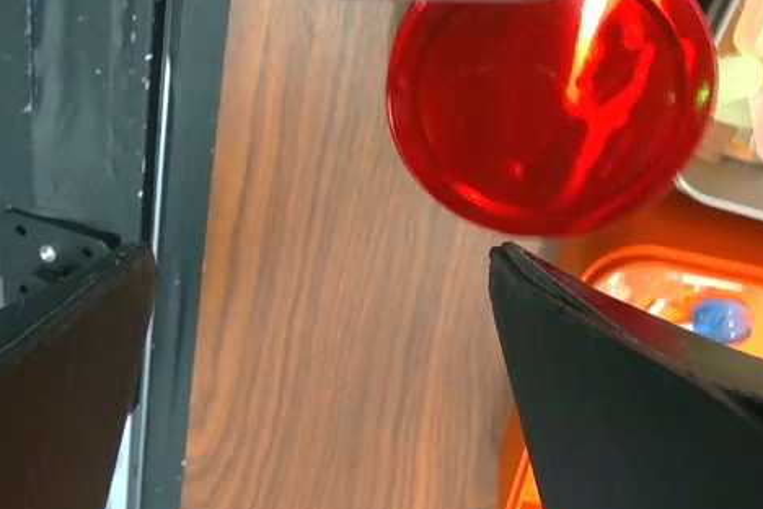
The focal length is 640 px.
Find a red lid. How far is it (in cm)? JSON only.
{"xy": [548, 118], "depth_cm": 12.1}
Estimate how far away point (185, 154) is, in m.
0.319
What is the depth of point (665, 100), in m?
0.116
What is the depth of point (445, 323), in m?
0.309
